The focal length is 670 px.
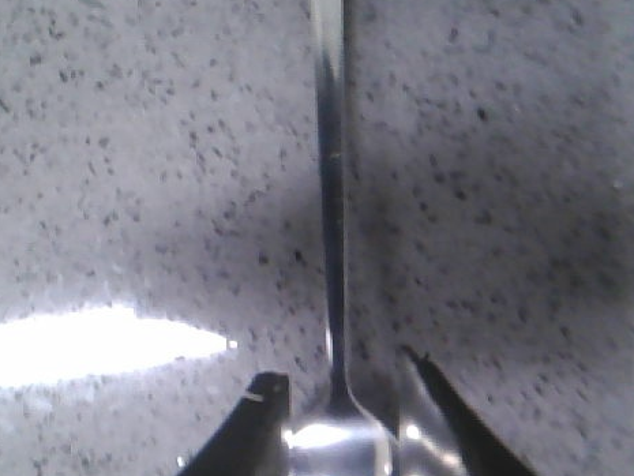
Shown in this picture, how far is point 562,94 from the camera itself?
0.17 m

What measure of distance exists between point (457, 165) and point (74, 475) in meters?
0.13

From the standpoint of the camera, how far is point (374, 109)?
6.68 inches

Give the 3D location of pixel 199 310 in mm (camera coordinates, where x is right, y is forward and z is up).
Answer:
(-30, 174, -19)

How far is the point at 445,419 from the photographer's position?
0.301 feet

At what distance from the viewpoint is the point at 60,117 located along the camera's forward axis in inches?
6.63

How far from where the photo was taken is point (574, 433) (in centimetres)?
18.1

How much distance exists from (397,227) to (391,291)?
0.02 m

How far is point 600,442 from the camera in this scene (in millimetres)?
181

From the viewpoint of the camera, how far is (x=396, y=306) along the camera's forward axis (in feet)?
0.58

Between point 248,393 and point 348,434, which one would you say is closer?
point 248,393

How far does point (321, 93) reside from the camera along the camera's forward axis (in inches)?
6.65

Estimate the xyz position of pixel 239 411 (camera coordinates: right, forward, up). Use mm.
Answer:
(-11, 98, -25)

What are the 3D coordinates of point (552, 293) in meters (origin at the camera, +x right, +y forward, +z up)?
(0.062, 0.176, -0.015)

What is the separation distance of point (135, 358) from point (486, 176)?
0.334ft

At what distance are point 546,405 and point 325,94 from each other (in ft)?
0.33

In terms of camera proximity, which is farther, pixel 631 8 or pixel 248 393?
pixel 631 8

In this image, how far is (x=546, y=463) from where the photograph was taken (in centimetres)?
18.2

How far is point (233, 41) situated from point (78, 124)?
0.143 feet

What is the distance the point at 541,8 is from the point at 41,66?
0.409ft
